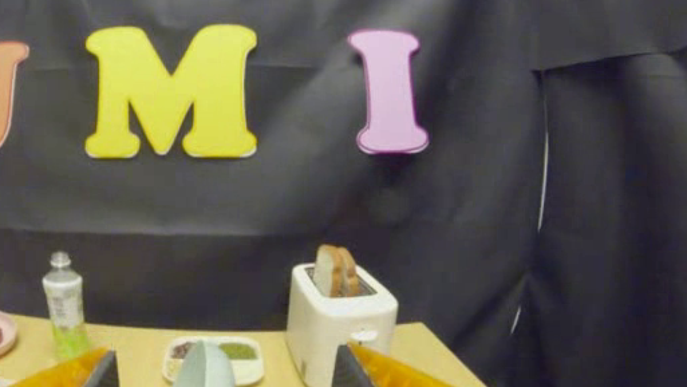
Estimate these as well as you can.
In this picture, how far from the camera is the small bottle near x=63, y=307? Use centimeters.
51.3 centimeters
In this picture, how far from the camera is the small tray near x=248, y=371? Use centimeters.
59.0 centimeters
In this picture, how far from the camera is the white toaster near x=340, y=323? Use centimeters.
55.0 centimeters
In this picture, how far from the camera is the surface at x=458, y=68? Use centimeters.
95.2 centimeters
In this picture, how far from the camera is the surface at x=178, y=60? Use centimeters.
77.2 centimeters
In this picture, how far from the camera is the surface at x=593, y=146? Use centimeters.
81.3 centimeters
